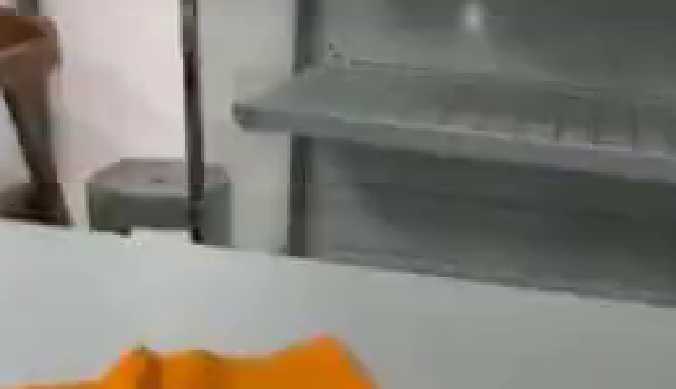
From the camera's point of view, is pixel (580,79) more than 300 cm away? (yes/no) no
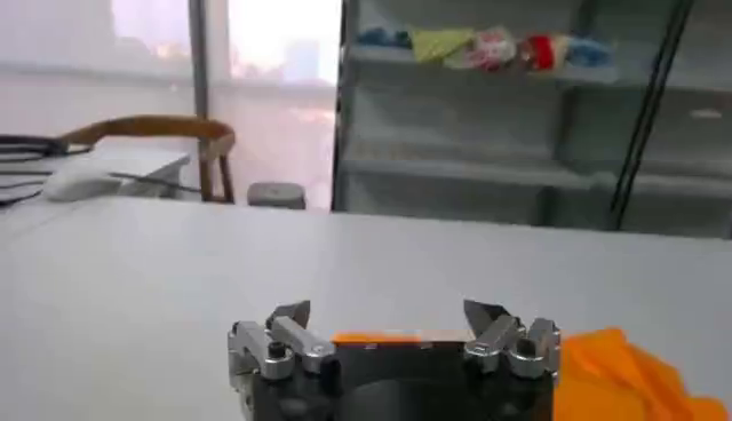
From the camera's point of view, is pixel (654,40) more than 60 cm away? (yes/no) yes
